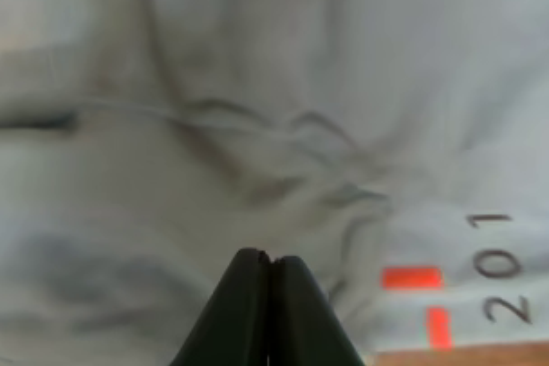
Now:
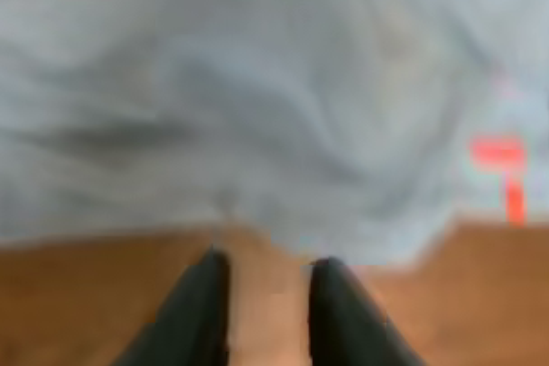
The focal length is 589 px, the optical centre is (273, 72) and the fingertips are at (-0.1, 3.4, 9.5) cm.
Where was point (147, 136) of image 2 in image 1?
[22, 317]
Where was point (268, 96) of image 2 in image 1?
[134, 263]
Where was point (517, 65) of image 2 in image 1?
[420, 187]
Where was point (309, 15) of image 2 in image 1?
[158, 173]
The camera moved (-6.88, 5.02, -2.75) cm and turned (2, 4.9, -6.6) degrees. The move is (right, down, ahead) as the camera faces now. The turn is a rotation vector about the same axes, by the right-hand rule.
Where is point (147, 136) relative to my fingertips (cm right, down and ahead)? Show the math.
Same point in image 1: (22, 317)
Lens distortion: small
Without the rotation = (22, 317) rotated by (-2, -4.9, 6.6) degrees = (-74, 317)
Parallax in x = -74 - 147 = -221 px
Pixels from centre = -74 - 273 = -347 px
Depth = (focal length * move right - pixels from centre * move ahead) / parallax = (589 * (-6.88) - (-347) * (-2.75)) / (-221) = (-4052.32 - 954.25) / (-221) = -5006.57 / (-221) = 22.7 cm
Right of the camera = (x - centre x) * depth / focal length = (147 - 273) * 22.7 / 589 = -4.9 cm
Down from the camera = (y - centre y) * depth / focal length = (136 - 72) * 22.7 / 589 = 2.5 cm
Offset = (right, down, depth) - fingertips = (-4.9, 2.5, 22.7) - (-0.1, 3.4, 9.5) = (-4.8, -0.9, 13.2) cm
Would closing now pinch that exact spot? no
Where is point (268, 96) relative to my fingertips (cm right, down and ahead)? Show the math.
Same point in image 1: (134, 263)
Lens distortion: small
Without the rotation = (134, 263) rotated by (-2, -4.9, 6.6) degrees = (54, 270)
Parallax in x = 54 - 268 = -214 px
Pixels from centre = 54 - 273 = -219 px
Depth = (focal length * move right - pixels from centre * move ahead) / parallax = (589 * (-6.88) - (-219) * (-2.75)) / (-214) = (-4052.32 - 602.25) / (-214) = -4654.57 / (-214) = 21.8 cm
Right of the camera = (x - centre x) * depth / focal length = (268 - 273) * 21.8 / 589 = -0.2 cm
Down from the camera = (y - centre y) * depth / focal length = (96 - 72) * 21.8 / 589 = 0.9 cm
Offset = (right, down, depth) - fingertips = (-0.2, 0.9, 21.8) - (-0.1, 3.4, 9.5) = (-0.1, -2.5, 12.3) cm
Would closing now pinch that exact spot? no
